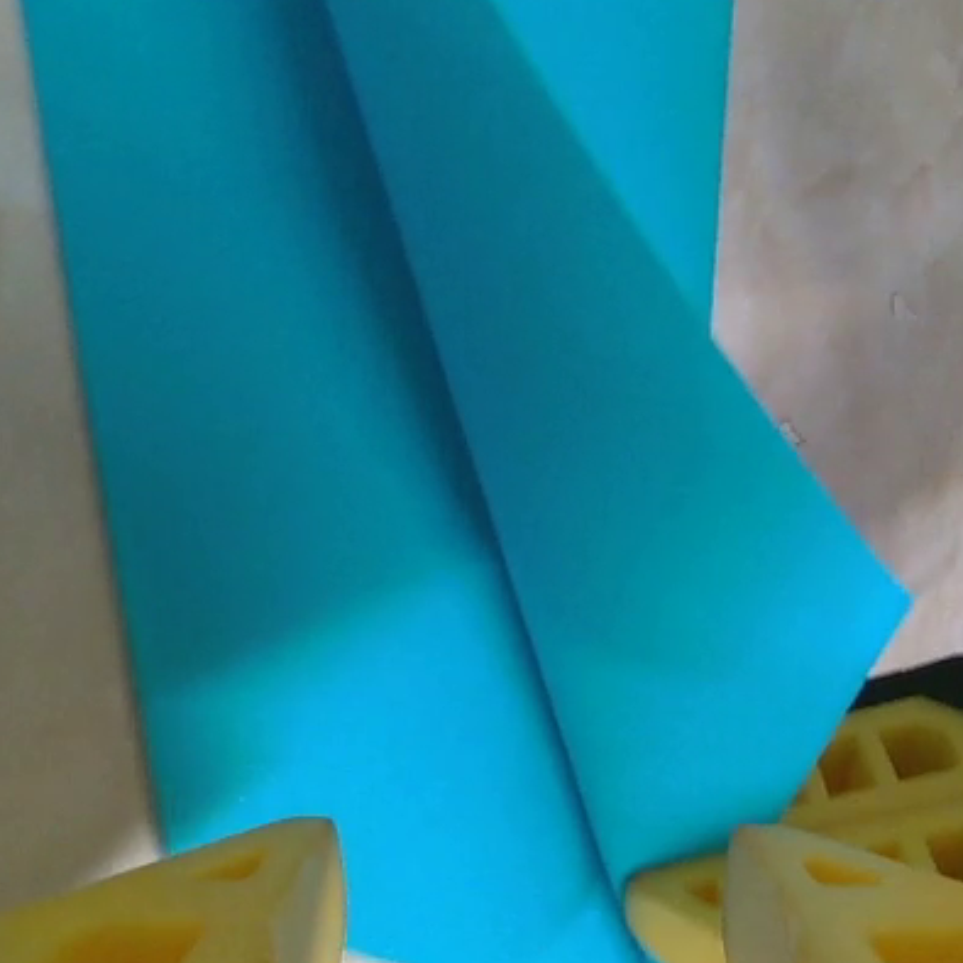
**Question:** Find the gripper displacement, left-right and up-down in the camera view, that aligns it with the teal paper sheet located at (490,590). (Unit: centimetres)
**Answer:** 0.6 centimetres left, 0.7 centimetres up

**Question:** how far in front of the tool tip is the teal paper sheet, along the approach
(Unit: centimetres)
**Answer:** approx. 4.2 centimetres

